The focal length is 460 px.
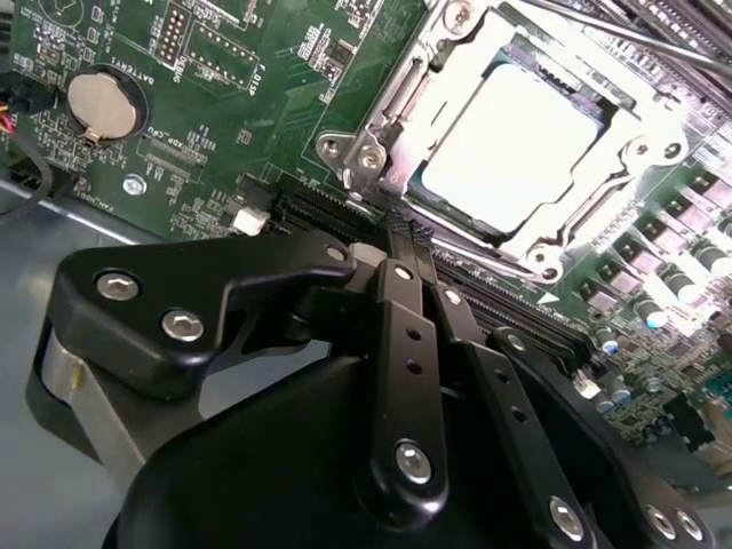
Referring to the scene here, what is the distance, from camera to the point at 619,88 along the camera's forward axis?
13.2 centimetres

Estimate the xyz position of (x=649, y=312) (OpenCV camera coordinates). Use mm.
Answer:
(109, 15, 171)

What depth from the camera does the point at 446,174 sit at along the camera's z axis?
14.2 cm

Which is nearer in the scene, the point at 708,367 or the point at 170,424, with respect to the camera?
the point at 170,424

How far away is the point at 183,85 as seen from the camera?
137 millimetres

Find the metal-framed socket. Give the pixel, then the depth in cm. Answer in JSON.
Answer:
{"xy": [378, 127], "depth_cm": 13.8}

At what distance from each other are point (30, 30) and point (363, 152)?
0.336ft

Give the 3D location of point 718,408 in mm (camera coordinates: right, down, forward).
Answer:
(160, 62, 202)

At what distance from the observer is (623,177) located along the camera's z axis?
0.145m

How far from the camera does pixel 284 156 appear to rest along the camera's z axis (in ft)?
0.488

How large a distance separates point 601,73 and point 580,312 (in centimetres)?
9.2

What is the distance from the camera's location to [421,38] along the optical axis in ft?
0.405

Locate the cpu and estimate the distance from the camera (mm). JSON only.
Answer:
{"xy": [509, 142], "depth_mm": 136}

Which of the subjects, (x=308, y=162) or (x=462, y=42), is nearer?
(x=462, y=42)

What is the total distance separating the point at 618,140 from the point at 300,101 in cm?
9.7

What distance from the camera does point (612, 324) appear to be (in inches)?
7.27

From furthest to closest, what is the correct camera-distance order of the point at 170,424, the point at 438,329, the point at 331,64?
the point at 331,64 → the point at 438,329 → the point at 170,424

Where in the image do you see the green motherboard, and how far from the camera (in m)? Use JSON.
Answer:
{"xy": [230, 69], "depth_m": 0.134}

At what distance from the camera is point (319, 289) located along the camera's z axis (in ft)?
0.346

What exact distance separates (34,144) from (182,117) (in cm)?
5.3
